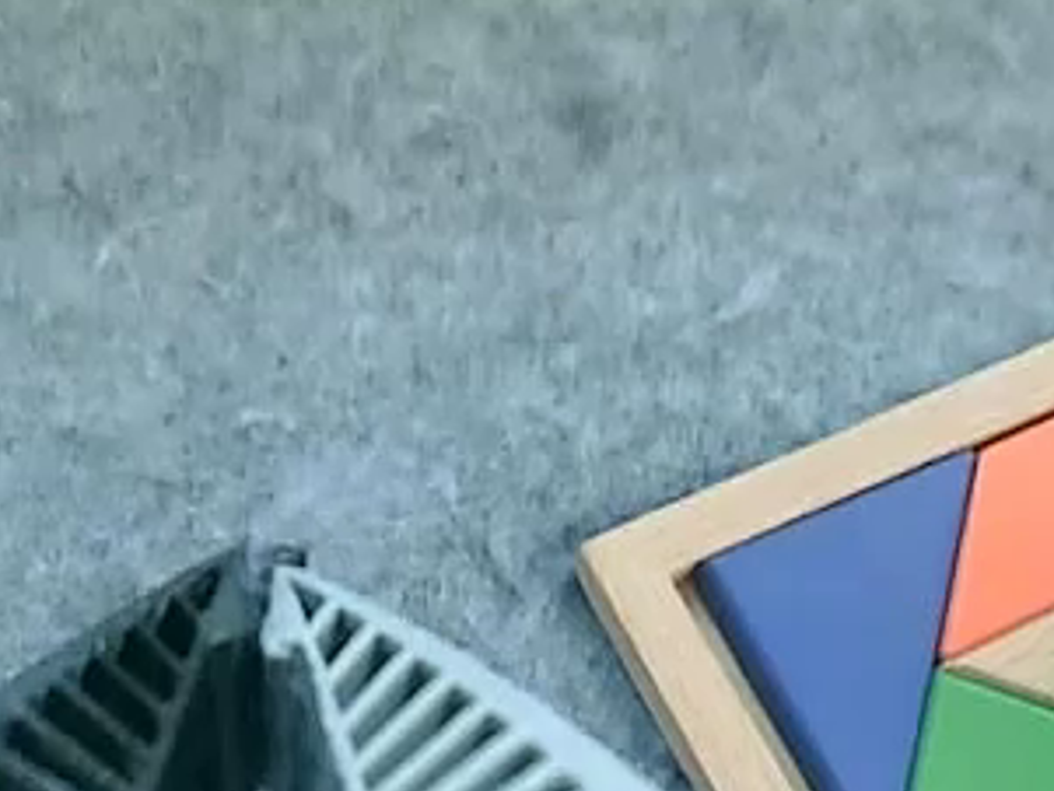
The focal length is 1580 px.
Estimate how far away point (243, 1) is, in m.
0.285
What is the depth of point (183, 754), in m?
0.108
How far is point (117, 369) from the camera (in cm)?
24.9
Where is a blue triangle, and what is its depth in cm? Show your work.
Pixel: (828, 607)
Opposite edges: (719, 625), (932, 668)
Size in the image = sqrt((932 - 719)^2 + (668 - 625)^2) = 217 px
True size ≈ 3.0 cm
Depth = focal length * true size / size in the image = 1580 * 3.0 / 217 = 21.8 cm
